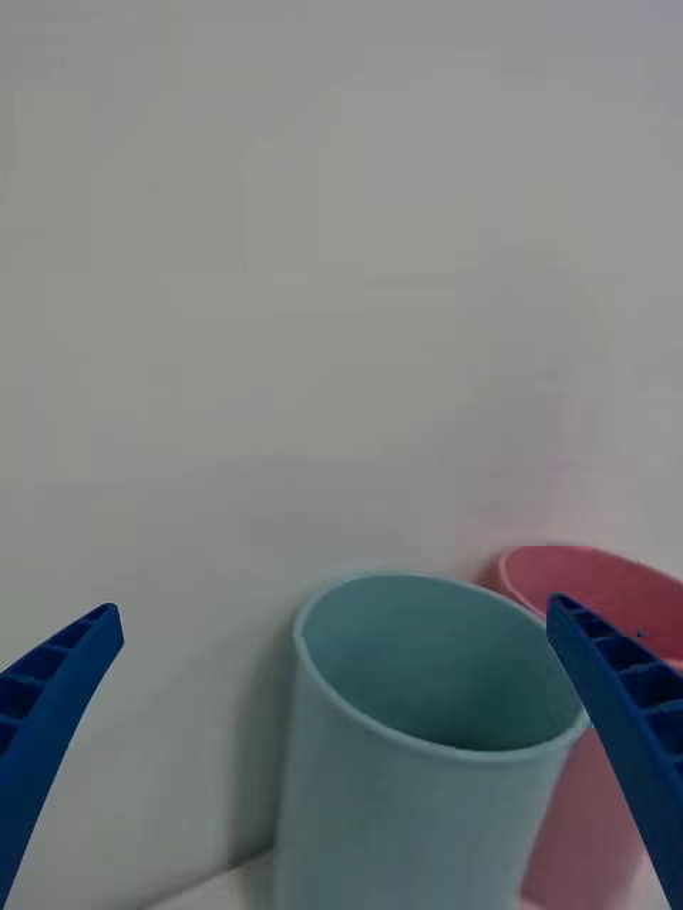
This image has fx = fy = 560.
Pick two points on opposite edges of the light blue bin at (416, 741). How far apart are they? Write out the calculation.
Real span ≈ 14.1 cm
Edge pixels: (291, 737), (562, 760)
Apparent span = sqrt((562 - 291)^2 + (760 - 737)^2) = 272 px
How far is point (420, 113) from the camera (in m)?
0.308
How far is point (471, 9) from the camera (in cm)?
30.6
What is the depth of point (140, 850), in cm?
36.0
